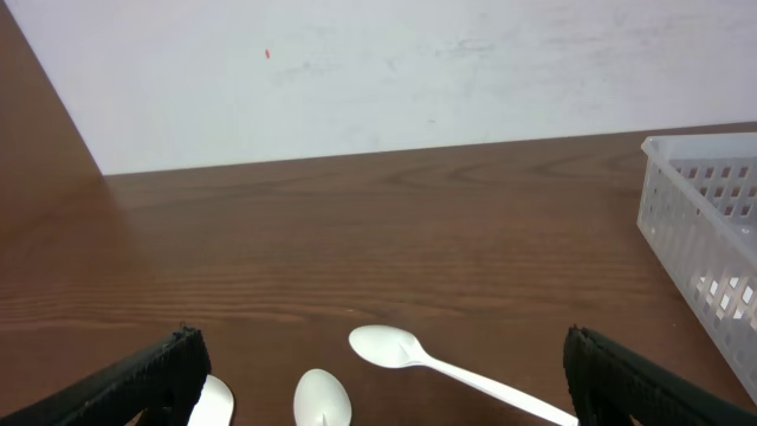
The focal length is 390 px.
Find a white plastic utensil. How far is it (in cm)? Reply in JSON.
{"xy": [322, 400], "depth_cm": 26.3}
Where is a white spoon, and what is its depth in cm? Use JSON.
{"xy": [385, 344], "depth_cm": 29.6}
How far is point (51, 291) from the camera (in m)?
0.404
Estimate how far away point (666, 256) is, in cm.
33.0
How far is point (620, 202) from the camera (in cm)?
42.8
